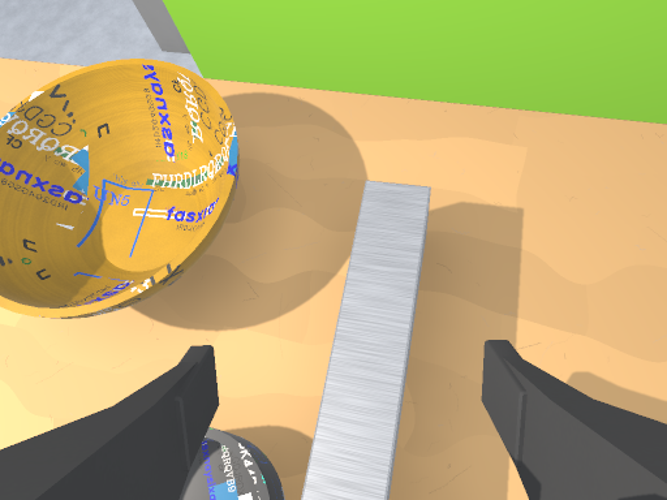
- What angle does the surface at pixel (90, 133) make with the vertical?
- ~36 deg
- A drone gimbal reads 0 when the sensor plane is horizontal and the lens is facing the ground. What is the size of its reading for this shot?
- ~25 deg
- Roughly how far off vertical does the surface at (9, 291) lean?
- ~18 deg
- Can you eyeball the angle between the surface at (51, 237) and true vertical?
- ~41 deg
